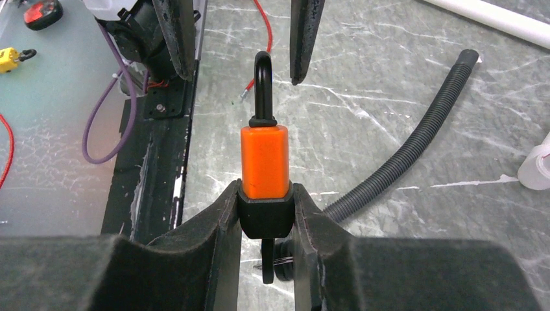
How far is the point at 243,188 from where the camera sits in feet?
0.38

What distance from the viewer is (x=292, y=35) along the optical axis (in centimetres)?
10.7

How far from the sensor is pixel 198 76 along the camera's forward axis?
0.49 m

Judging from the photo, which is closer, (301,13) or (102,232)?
(301,13)

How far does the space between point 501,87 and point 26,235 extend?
28.54 inches

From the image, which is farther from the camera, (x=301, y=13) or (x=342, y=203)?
(x=342, y=203)

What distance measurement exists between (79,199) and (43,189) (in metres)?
0.08

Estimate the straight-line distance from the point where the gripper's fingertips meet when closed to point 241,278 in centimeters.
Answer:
24.6

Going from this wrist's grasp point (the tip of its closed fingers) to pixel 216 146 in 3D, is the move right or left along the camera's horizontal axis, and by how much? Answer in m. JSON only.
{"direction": "left", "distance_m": 0.090}

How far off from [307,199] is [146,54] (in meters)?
0.40

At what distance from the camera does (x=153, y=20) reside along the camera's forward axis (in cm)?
38.2

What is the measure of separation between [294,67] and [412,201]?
0.30 metres

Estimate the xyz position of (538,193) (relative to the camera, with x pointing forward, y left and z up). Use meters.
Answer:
(0.323, -0.300, -0.046)

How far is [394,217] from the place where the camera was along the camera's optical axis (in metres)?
0.34

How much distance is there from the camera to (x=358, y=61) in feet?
1.44

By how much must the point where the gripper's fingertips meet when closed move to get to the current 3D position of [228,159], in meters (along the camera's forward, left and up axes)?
(0.266, 0.070, 0.011)

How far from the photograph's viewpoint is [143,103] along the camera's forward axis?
480 mm

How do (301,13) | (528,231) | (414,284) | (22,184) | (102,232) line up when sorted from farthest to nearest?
(22,184) > (102,232) > (528,231) > (301,13) > (414,284)

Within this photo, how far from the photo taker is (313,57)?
456mm

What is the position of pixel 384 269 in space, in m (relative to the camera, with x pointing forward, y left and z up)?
(0.031, -0.012, -0.013)

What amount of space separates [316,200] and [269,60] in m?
0.28

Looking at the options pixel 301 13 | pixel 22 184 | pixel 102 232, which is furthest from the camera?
pixel 22 184

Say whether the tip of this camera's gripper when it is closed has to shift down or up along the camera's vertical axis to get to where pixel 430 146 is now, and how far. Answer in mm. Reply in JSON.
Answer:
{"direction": "up", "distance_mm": 29}

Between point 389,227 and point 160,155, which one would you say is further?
point 160,155

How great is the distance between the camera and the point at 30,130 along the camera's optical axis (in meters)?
0.51

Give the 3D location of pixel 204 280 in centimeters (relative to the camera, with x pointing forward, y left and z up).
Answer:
(6.4, 1.7, -2.9)

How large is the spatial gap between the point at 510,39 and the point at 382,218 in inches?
12.86
